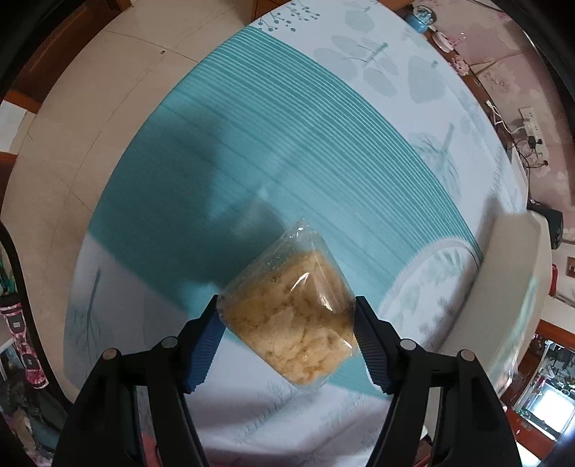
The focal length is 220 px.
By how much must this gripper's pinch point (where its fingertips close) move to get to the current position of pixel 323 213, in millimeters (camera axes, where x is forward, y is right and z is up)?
(12, 25, 54)

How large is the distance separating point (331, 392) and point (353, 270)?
0.389ft

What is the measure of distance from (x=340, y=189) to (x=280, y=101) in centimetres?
7.3

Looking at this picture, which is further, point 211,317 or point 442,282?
point 442,282

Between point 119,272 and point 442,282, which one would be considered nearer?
point 119,272

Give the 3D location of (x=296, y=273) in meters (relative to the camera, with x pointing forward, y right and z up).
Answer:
(0.090, 0.004, -0.012)

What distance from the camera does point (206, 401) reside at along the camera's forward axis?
5.74 inches

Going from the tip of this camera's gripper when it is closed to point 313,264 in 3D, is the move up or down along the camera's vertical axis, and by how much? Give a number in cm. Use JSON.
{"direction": "up", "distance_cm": 2.6}

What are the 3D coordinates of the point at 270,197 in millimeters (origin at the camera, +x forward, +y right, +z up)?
(134, -10, 29)

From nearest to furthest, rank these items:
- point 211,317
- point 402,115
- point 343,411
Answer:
point 211,317, point 402,115, point 343,411

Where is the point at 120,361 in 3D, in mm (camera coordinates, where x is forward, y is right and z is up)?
(56, -62, -44)

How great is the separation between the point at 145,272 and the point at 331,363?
126 millimetres

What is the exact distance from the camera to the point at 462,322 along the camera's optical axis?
0.191m

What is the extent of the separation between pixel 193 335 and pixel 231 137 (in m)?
0.113

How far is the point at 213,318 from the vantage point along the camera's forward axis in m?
0.091

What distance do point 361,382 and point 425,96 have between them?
0.933 feet

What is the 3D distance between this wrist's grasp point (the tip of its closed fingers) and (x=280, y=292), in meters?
0.045

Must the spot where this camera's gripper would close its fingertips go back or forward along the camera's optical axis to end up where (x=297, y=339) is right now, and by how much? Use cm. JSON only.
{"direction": "back", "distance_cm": 4.2}

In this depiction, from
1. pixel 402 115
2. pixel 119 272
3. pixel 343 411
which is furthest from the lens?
pixel 343 411

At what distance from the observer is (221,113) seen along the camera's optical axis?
0.395 ft

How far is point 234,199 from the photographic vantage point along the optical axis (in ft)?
0.428

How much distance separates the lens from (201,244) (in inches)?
5.13

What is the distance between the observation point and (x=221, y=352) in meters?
0.142

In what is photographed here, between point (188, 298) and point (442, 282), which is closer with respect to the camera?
point (188, 298)

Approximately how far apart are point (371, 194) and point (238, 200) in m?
0.091

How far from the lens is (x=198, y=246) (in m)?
0.130

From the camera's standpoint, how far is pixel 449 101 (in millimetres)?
153
